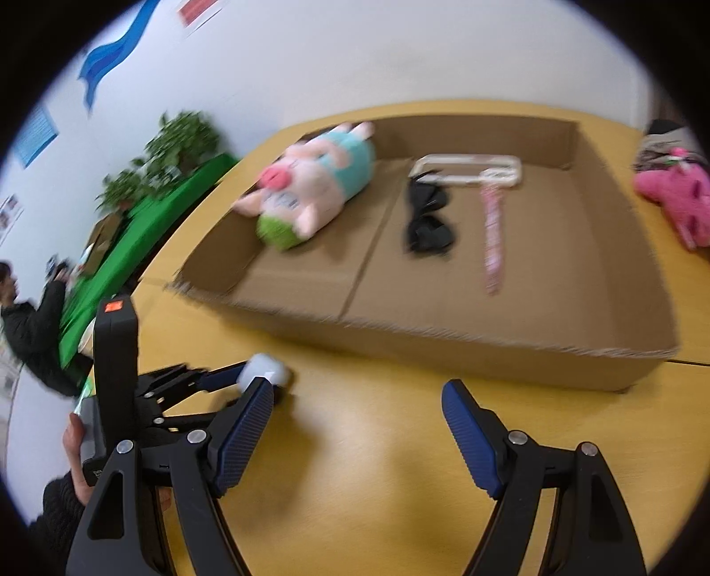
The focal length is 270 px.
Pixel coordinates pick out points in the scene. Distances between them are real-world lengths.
Point (195, 234) lies at a distance from point (352, 189) of about 15.7 in.
The camera sees point (443, 328) at a depth of 8.4 in.
Looking through the camera, point (195, 234) is about 20.3 in away.
The camera is separated from point (352, 189) by 12.8 in.
